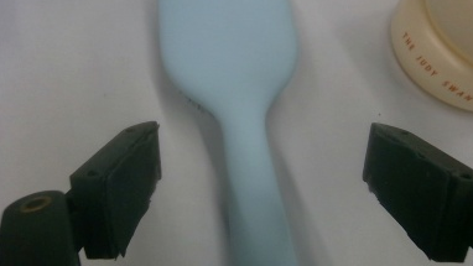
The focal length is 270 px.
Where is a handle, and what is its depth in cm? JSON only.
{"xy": [261, 248], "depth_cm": 10.8}
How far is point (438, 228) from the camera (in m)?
0.067
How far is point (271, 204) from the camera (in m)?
0.115
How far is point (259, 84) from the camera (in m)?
0.132
